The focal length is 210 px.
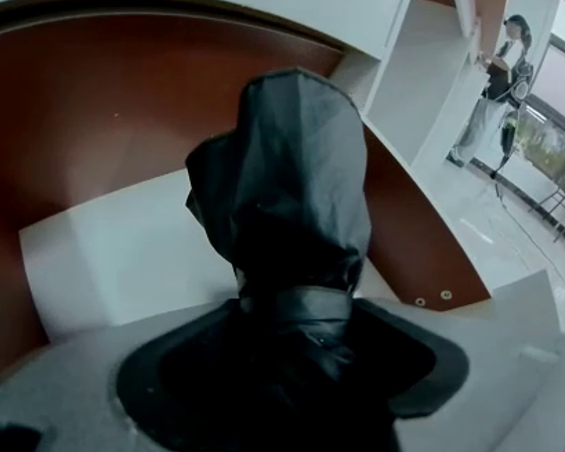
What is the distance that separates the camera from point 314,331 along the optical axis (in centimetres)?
8.6

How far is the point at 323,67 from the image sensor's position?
164mm

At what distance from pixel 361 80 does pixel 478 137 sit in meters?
2.588

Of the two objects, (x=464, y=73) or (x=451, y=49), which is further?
(x=464, y=73)

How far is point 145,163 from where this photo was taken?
0.155m

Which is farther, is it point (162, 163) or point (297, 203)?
point (162, 163)

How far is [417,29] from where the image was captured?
0.369 metres

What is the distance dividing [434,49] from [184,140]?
0.697m

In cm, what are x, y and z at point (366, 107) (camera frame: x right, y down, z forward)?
(8.4, -11.8, 17.6)

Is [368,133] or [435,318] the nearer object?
[435,318]

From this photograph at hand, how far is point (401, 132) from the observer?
565 millimetres

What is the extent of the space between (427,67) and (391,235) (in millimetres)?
593

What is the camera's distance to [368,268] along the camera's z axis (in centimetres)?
23.1

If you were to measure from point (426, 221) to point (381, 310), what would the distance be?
0.128 meters

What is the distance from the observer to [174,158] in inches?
6.75

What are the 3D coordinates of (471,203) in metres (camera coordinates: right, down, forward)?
(1.261, -0.111, 1.073)

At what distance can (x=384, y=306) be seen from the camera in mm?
92

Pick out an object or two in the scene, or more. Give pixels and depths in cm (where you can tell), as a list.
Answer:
- drawer (35,166)
- umbrella (290,181): 7.8 cm
